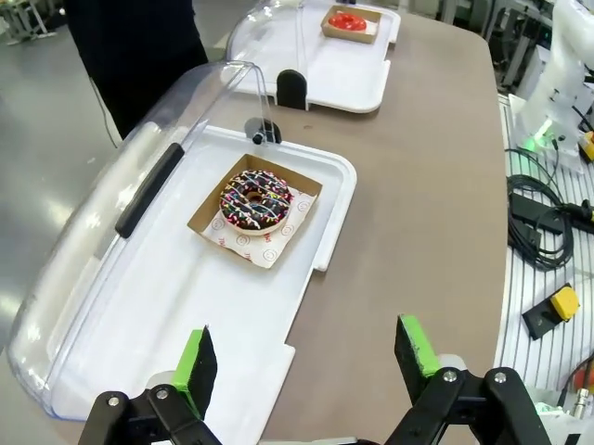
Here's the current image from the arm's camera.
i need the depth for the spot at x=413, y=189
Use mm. It's roughly 485mm from the lens.
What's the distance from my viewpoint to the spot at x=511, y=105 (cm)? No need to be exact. It's roughly 80cm from the lens.
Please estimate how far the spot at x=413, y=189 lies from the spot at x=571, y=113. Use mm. Straight line: 573mm.
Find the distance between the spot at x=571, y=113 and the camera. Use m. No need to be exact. It's roughly 0.60m from the lens.
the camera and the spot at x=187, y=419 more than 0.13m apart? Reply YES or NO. NO
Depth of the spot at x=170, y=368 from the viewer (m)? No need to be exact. Looks like 0.36m.
